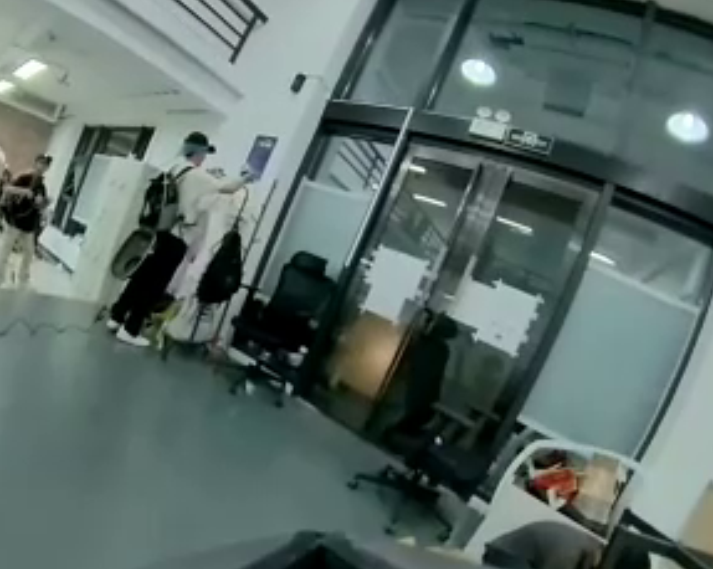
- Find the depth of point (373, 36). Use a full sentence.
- Point (373, 36) has a depth from the camera of 381.0 centimetres.
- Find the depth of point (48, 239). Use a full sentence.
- Point (48, 239) has a depth from the camera of 492.6 centimetres.
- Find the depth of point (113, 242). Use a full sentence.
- Point (113, 242) has a depth from the camera of 350.5 centimetres.
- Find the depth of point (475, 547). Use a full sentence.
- Point (475, 547) has a depth from the camera of 169.8 centimetres.
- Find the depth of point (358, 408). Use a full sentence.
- Point (358, 408) has a depth from the camera of 303.2 centimetres.
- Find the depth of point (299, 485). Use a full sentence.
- Point (299, 485) has a depth from the camera of 180.2 centimetres.
